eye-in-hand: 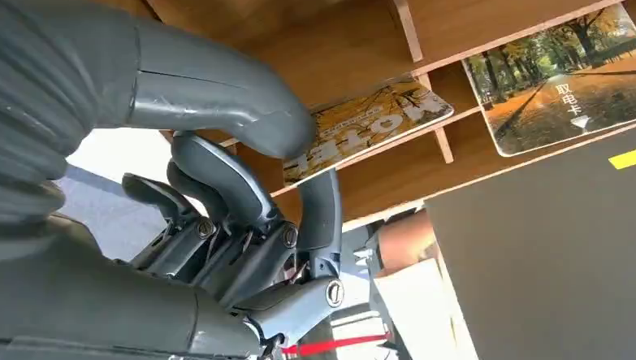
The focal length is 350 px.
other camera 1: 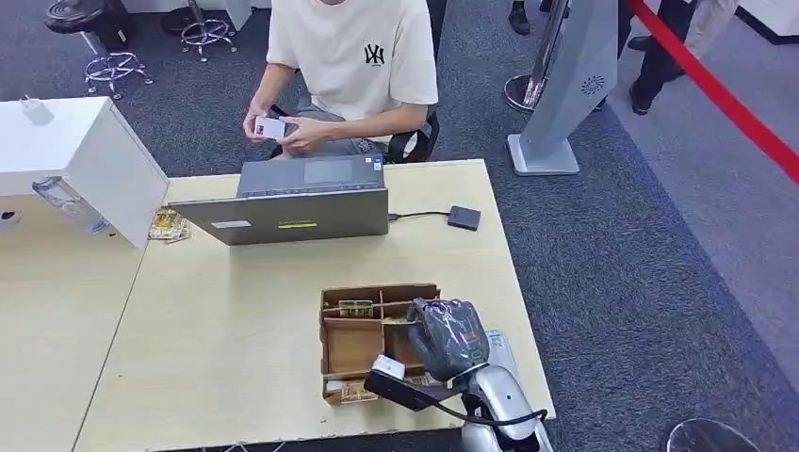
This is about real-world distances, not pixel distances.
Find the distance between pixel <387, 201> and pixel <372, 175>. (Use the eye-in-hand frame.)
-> 1.7 cm
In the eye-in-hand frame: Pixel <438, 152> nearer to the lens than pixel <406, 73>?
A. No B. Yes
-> A.
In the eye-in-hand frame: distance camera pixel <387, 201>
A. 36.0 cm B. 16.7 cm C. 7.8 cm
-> B.
